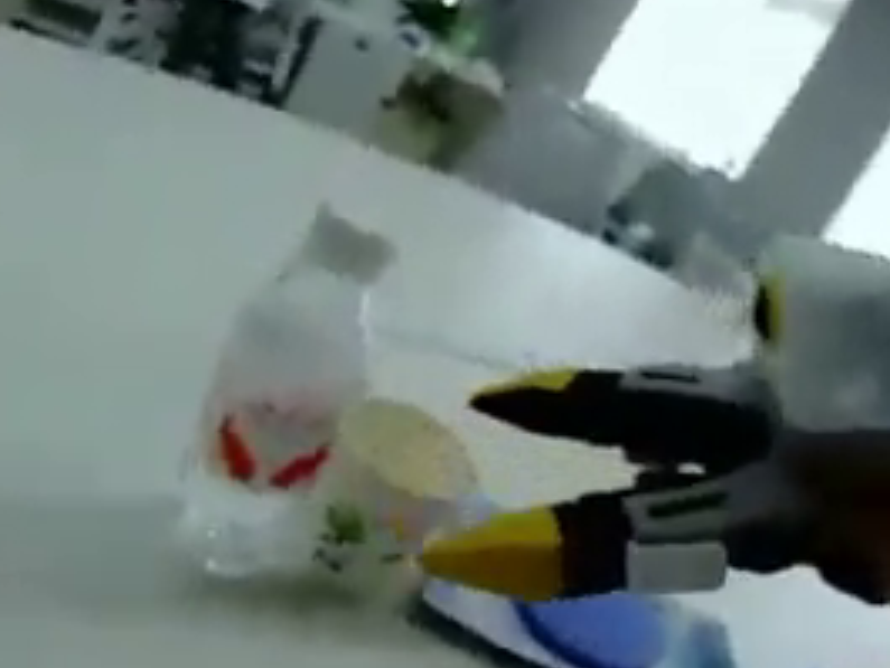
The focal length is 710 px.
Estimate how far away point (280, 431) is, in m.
0.27
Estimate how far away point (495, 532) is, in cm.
22.4
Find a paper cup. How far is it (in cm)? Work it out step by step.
Position in the image: (394, 481)
Edge pixels: (325, 571), (433, 417)
Span in the image = √((433 − 325)² + (571 − 417)²) = 188 px
True span ≈ 9.1 cm
Depth = focal length × true span ÷ span in the image = 710 × 9.1 ÷ 188 = 34.4 cm
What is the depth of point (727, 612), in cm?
49.3
